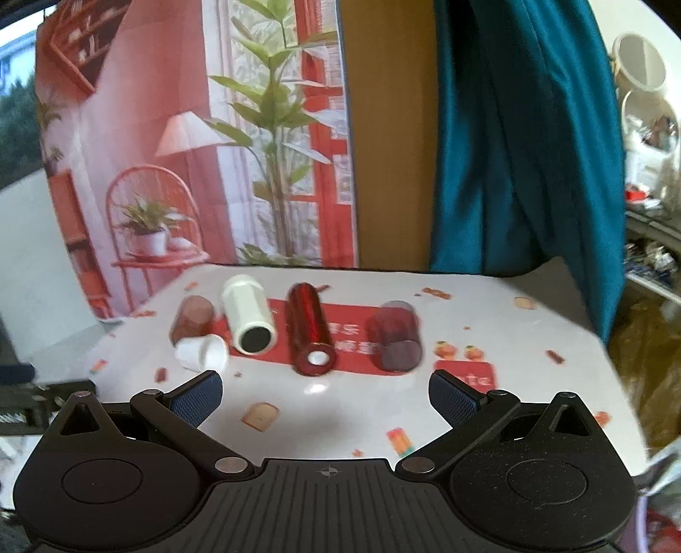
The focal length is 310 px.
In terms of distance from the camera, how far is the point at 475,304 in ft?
1.897

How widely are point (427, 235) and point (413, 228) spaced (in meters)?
0.044

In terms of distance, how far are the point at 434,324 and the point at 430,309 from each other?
0.164 ft

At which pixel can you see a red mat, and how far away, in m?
(353,336), 0.535 m

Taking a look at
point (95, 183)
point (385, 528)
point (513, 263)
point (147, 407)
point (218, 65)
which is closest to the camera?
point (385, 528)

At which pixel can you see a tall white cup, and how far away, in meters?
[249, 315], 0.490 meters

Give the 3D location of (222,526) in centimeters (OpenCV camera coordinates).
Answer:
(-1.6, 3.6, 3.9)

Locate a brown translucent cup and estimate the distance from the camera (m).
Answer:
(193,317), 0.522 m

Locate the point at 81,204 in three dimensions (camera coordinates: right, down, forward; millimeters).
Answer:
(-971, -369, 952)

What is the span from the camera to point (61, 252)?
1063mm

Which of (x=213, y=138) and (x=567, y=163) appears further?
(x=213, y=138)

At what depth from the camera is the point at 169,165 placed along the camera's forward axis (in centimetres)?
87.4

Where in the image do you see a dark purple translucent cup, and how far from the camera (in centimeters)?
(398, 336), 43.0 centimeters

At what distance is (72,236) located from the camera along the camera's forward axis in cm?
102.5

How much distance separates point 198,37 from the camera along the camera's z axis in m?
0.650

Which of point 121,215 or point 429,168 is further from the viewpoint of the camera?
point 121,215

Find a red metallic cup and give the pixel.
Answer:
[309, 330]

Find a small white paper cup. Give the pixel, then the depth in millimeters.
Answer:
(201, 351), 455 millimeters

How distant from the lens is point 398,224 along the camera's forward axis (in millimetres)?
780

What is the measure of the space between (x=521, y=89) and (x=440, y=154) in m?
0.229

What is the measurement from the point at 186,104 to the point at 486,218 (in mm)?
882

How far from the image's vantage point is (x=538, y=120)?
1.174 feet

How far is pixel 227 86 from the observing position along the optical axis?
2.425 feet
